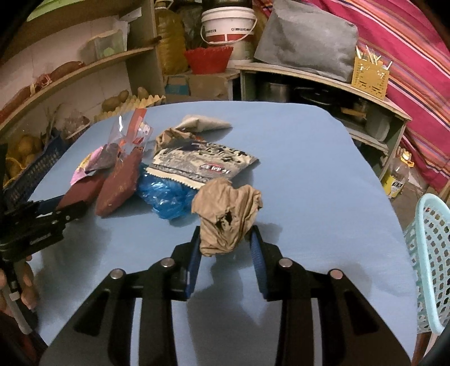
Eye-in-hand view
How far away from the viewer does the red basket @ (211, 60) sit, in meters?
Roughly 0.599 meters.
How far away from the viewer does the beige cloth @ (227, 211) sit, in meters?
Roughly 0.096 meters.
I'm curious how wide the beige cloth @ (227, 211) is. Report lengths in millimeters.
My estimate is 39 millimeters.
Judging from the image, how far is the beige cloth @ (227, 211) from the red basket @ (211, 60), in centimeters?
74.5 centimeters
